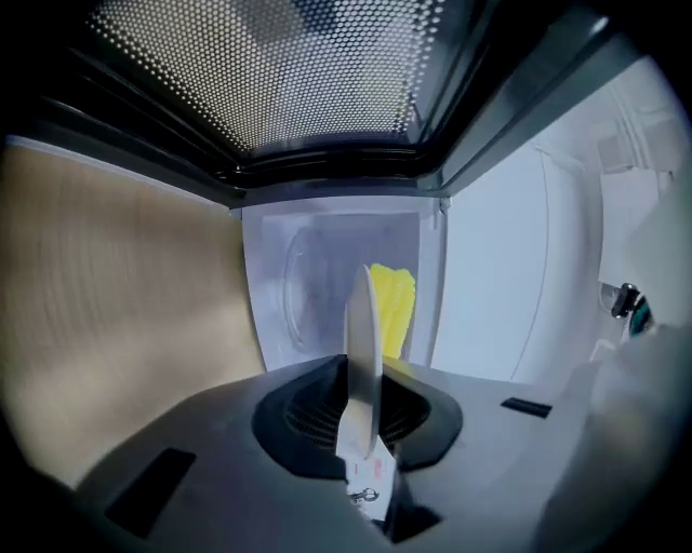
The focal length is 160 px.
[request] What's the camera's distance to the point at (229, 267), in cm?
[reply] approximately 16.3cm
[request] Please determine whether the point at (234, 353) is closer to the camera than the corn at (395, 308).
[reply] no
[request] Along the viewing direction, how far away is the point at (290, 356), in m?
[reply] approximately 0.216m
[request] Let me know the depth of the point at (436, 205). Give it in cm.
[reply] approximately 14.1cm
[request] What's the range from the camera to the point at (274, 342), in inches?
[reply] approximately 7.7in
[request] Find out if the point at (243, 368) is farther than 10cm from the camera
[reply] yes
